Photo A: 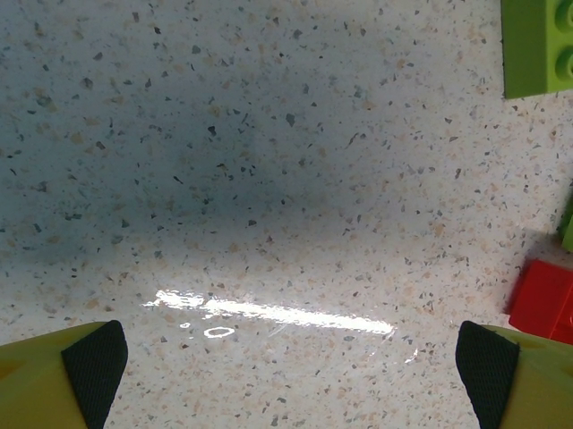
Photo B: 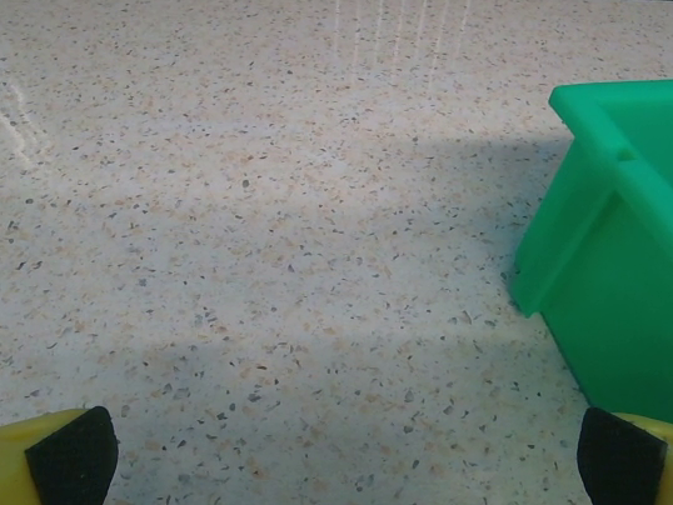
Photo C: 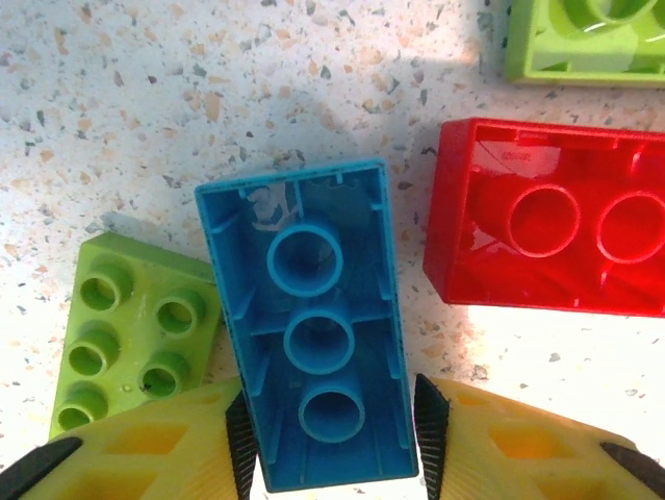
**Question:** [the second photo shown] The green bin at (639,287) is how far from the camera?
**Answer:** Depth: 133 mm.

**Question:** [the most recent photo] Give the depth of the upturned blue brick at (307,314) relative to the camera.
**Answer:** I'd say 78 mm.

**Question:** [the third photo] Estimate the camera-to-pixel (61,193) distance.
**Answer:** Estimated at 89 mm.

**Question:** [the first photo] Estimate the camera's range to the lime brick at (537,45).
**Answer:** 122 mm.

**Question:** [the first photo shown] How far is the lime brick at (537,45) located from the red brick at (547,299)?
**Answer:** Around 100 mm.

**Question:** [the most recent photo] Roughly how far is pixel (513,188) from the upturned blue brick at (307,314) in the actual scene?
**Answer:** The distance is about 44 mm.

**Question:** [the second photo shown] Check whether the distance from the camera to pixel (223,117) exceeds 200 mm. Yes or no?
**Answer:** Yes.

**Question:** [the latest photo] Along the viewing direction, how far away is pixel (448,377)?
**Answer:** Close to 102 mm.

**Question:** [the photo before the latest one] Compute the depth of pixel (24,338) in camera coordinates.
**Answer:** About 179 mm from the camera.

